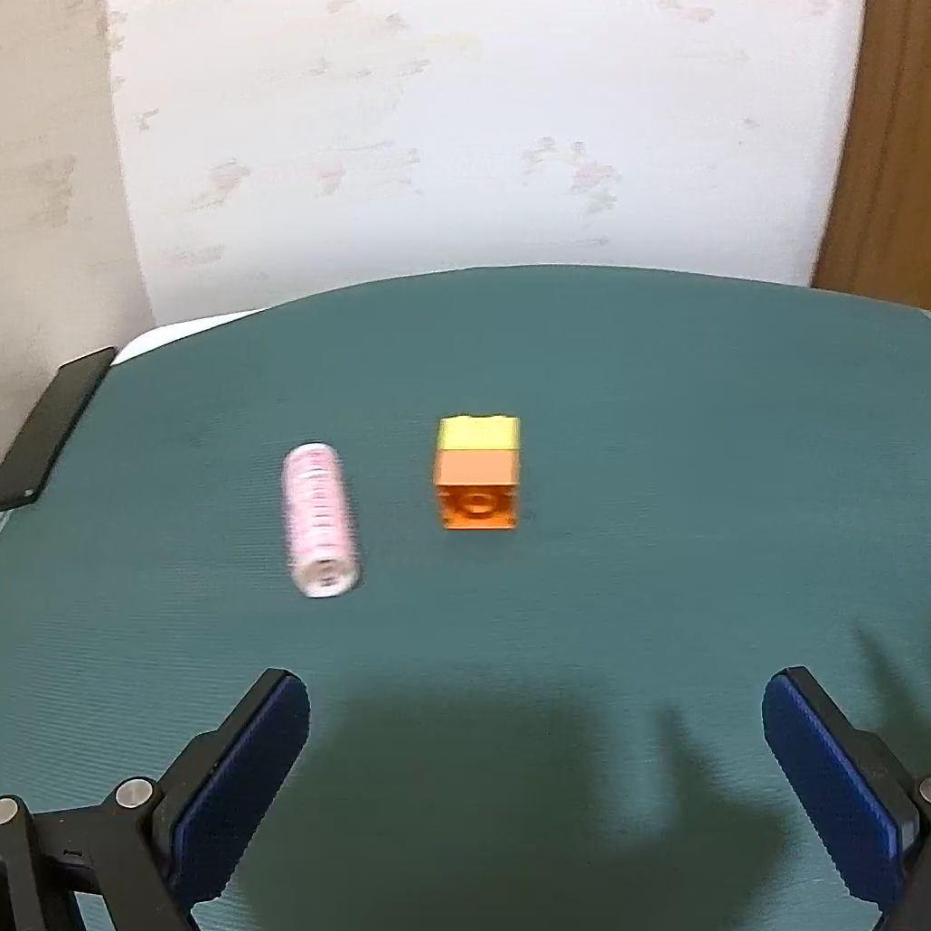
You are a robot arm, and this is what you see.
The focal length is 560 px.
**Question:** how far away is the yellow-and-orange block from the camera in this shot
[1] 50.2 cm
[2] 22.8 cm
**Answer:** [2]

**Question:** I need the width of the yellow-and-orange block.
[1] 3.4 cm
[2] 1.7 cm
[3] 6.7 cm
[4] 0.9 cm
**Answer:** [1]

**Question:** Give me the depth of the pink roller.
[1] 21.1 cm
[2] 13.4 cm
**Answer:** [1]

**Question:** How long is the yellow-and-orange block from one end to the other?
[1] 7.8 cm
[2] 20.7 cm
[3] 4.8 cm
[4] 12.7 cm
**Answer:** [3]

